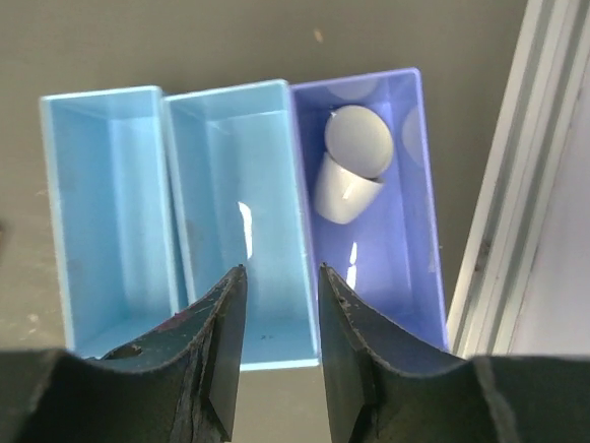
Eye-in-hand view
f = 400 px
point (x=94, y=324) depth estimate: 10.7 inches.
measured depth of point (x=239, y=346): 5.0 inches.
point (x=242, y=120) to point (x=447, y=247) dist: 7.1 inches.
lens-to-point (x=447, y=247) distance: 11.7 inches.
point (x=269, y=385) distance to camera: 12.4 inches.
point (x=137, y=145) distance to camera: 12.1 inches.
